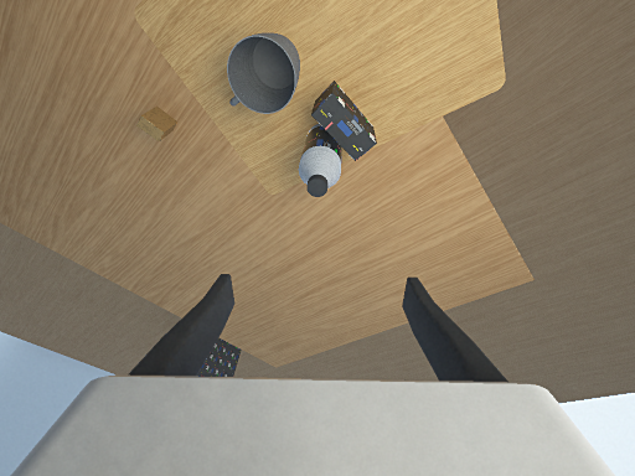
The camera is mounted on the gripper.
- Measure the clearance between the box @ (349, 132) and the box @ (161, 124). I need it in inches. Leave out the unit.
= 10.2
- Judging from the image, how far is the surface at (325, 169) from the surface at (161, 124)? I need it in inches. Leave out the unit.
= 12.2
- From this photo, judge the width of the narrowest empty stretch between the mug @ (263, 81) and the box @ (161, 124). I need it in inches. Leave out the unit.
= 5.7
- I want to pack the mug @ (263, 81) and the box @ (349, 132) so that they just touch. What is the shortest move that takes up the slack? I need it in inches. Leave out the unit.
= 1.5
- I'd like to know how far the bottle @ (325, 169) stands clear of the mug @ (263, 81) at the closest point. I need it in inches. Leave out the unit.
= 2.7
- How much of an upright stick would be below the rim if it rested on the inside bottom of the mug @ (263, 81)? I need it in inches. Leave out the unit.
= 4.0
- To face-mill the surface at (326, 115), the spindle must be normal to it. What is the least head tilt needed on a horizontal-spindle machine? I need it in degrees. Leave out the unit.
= 90
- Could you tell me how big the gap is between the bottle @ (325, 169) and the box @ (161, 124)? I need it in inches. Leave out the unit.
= 9.5
